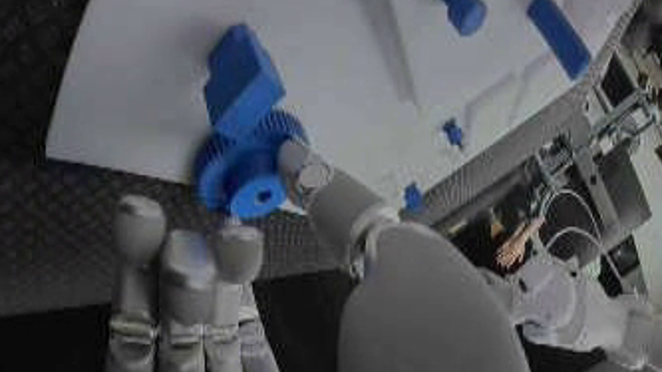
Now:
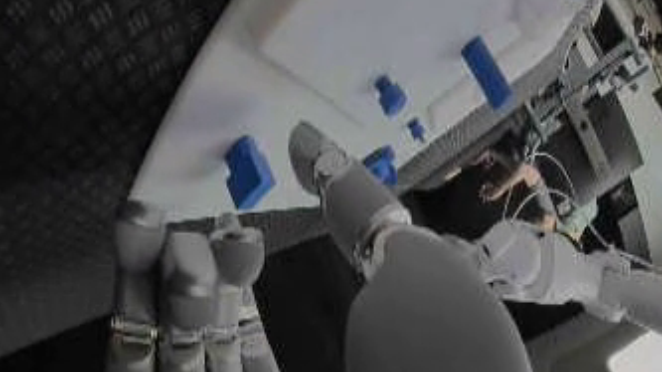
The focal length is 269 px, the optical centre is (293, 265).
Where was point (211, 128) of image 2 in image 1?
out of view
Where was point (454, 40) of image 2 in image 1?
out of view
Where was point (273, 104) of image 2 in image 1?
out of view
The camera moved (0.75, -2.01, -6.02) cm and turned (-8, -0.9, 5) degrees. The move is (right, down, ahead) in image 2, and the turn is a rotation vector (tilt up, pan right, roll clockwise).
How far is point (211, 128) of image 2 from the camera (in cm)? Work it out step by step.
In image 1: out of view, so can't triangulate
Depth ≈ 10.6 cm
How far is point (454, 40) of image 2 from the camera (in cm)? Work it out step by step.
In image 1: out of view, so can't triangulate
Depth ≈ 10.9 cm
